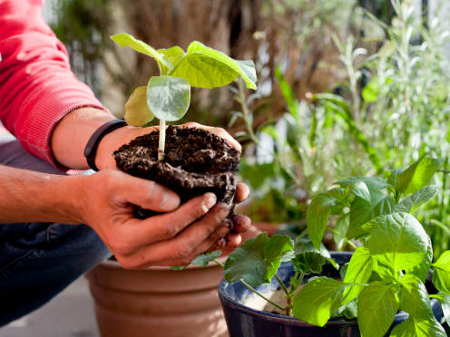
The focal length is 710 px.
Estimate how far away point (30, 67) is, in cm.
86.5
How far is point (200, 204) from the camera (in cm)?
57.4
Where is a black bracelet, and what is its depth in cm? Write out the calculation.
Location: (97, 139)
Endpoints: (87, 163), (114, 120)
Apparent span = √((114 - 87)² + (163 - 120)²) = 51 px
Real span ≈ 5.3 cm
Distance from the camera = focal length × real span / apparent span = 710 × 5.3 / 51 = 73.8 cm
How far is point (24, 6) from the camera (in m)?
0.907
